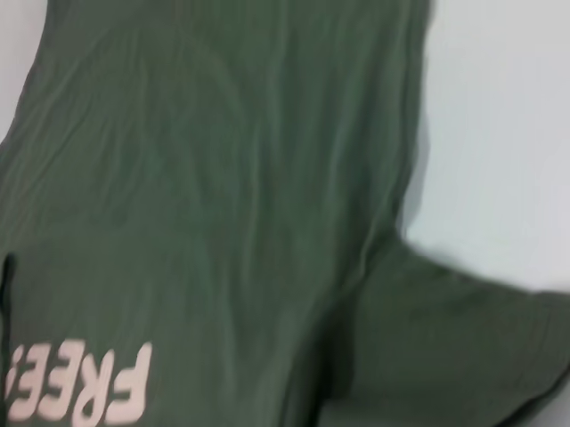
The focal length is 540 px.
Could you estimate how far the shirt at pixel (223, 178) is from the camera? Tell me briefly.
14.6 inches from the camera.
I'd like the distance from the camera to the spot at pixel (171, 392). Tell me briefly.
Looks like 12.7 inches.
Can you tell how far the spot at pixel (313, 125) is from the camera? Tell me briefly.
Looks like 13.4 inches.
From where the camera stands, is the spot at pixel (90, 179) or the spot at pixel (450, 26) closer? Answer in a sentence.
The spot at pixel (450, 26) is closest.
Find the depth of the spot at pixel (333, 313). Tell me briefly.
10.9 inches or so.
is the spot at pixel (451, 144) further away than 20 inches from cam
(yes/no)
no
